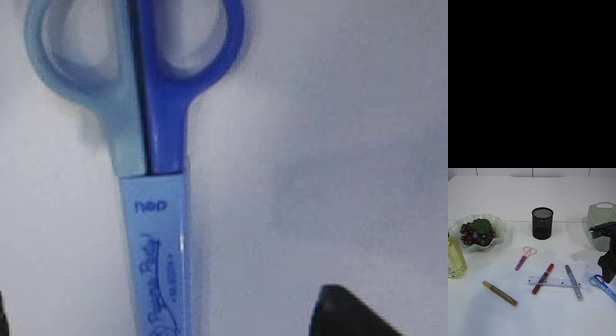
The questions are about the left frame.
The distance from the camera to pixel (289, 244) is 18.9cm.
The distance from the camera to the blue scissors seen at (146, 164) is 17.0cm.
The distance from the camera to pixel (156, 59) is 16.0cm.
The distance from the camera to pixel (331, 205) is 18.4cm.
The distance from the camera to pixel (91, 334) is 19.7cm.
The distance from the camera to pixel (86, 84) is 16.4cm.
